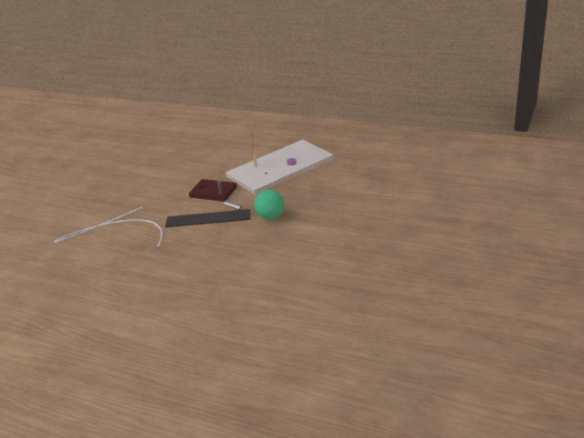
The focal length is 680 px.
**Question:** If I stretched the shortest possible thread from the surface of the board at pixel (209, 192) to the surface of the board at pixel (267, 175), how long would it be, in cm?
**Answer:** 0.7

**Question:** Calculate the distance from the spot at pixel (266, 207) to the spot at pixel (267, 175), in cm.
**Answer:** 14.6

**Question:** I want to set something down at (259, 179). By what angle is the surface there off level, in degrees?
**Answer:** 0

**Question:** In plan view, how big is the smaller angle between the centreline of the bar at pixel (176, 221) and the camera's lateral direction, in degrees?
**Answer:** 2

